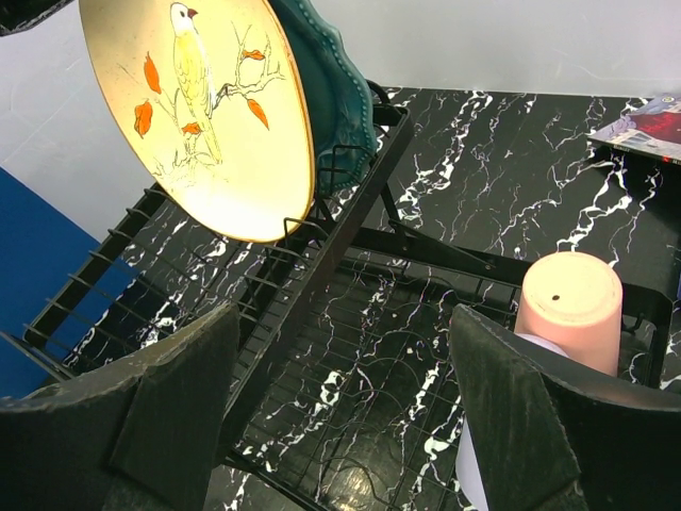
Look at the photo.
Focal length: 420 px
Compare the depth of point (252, 60) and point (135, 348). Which is farther?
=> Point (135, 348).
Compare the depth of point (400, 463) and point (317, 286). Which is farther?
=> Point (400, 463).
Compare the depth of point (618, 78) and point (403, 247). Which is farther?
=> Point (618, 78).
Tell me the distance from the camera to point (650, 351). Roughly is fine.
=> 0.38 metres.
So how far is point (252, 60) from point (403, 247)? Roughly is fine.
=> 0.28 metres.
What distance separates point (135, 348) from point (650, 351)? Roughly is fine.
=> 0.63 metres.
